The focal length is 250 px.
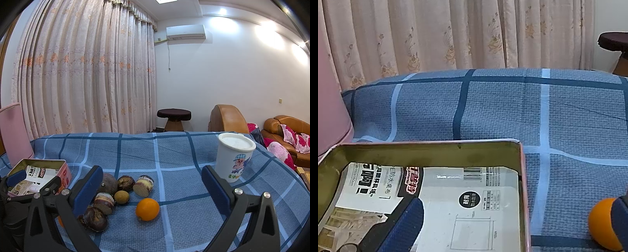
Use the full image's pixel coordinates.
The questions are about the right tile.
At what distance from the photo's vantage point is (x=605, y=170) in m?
0.23

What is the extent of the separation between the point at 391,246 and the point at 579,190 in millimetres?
179

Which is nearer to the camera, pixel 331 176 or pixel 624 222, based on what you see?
pixel 624 222

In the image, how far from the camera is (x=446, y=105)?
1.078 ft

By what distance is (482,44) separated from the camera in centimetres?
135.4

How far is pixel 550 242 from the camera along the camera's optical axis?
17.1 cm

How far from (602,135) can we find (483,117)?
14.4 cm

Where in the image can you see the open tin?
(526,215)

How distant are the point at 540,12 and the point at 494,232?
176.9cm

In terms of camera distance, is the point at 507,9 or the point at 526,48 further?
the point at 526,48

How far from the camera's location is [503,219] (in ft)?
0.65

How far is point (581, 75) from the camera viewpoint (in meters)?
0.30

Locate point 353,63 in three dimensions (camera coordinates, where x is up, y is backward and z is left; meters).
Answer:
(0.240, -0.898, 0.482)

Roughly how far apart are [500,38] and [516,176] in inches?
48.45

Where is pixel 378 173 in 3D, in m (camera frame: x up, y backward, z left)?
(-0.050, -0.258, 0.104)

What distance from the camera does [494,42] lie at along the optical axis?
1325 millimetres

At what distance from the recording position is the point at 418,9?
107.3 cm

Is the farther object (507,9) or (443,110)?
(507,9)
